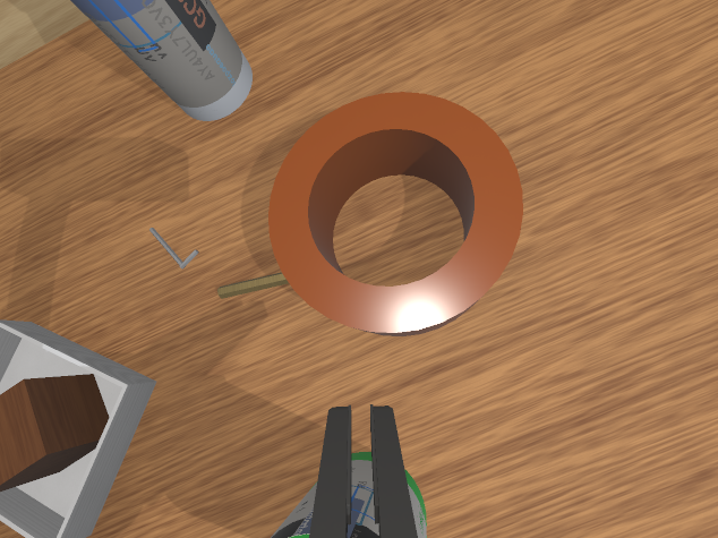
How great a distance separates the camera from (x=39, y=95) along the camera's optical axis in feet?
0.95

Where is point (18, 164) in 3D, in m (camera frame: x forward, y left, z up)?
(0.278, 0.259, 0.079)

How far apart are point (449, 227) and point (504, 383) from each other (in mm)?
88

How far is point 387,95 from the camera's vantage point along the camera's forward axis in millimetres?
178

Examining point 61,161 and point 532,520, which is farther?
point 61,161

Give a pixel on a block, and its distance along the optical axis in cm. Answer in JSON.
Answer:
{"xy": [46, 427], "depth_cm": 18.3}

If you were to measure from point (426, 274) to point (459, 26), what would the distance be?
0.536 feet

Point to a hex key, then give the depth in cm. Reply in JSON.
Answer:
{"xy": [171, 252], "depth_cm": 23.5}

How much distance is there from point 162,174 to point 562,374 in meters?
0.27

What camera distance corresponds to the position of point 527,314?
0.19 metres

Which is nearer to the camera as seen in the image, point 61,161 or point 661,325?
point 661,325

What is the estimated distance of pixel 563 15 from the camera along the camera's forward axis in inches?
8.78

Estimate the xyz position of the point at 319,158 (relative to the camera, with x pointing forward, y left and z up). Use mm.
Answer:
(178, 19, 54)

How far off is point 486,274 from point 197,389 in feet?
0.57

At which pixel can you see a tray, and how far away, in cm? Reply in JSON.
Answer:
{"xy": [58, 489], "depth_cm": 21.4}

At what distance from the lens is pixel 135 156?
0.26 metres

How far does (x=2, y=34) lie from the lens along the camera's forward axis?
0.48 meters

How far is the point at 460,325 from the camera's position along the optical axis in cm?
19.6

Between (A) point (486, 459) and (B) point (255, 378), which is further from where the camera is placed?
(B) point (255, 378)

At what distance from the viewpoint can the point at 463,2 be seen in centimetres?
23.7
